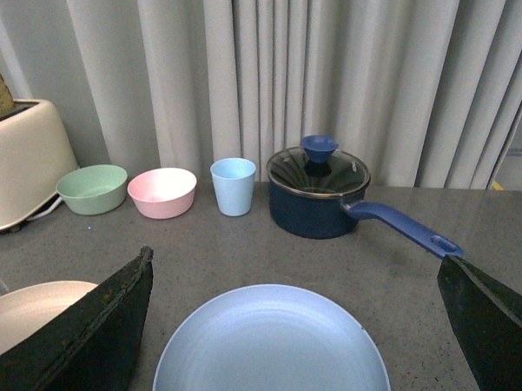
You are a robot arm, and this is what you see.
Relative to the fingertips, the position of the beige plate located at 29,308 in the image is lower.
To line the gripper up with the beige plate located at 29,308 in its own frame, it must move 25.7 centimeters down.
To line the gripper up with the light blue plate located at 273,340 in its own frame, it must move 27.6 centimeters down.
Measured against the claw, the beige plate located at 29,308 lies left.
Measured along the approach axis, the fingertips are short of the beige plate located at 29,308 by 20.1 centimeters.
